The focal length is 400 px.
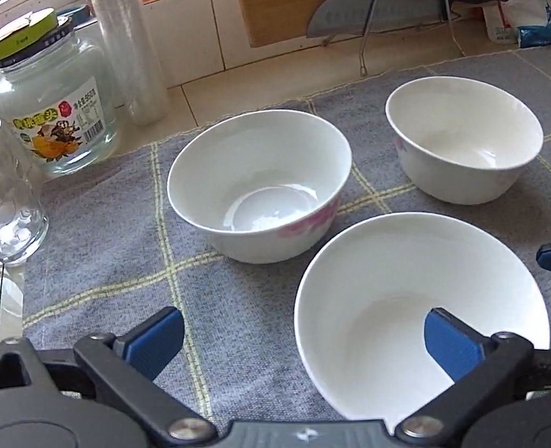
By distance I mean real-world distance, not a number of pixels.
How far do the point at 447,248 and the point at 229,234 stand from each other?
110 millimetres

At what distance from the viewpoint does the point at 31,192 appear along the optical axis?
284 millimetres

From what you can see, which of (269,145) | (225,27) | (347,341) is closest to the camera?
(347,341)

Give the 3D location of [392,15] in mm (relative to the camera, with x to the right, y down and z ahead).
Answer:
(125, -229, 379)

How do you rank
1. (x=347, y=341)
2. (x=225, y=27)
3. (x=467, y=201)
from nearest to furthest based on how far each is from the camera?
(x=347, y=341) → (x=467, y=201) → (x=225, y=27)

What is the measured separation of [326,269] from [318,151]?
104 millimetres

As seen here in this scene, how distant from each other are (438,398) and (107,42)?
38.2 cm

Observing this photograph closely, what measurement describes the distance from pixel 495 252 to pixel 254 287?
0.450 ft

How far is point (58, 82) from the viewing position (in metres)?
0.289

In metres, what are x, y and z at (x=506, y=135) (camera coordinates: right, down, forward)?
(0.173, -0.067, 0.258)

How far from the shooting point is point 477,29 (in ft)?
1.572

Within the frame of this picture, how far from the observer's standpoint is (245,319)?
8.77 inches

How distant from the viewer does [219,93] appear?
0.412 metres

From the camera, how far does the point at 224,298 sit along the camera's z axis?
0.772 feet

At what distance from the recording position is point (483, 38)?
1.493 feet

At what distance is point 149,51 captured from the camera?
0.354m

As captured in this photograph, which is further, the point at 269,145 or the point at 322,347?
the point at 269,145

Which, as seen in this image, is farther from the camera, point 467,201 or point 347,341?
point 467,201

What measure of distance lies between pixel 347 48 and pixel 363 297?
1.190 feet

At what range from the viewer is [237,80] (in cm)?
42.6

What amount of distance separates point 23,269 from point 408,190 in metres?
0.307

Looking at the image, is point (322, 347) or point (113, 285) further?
point (113, 285)

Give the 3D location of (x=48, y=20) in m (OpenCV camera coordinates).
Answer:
(-0.200, -0.173, 0.270)
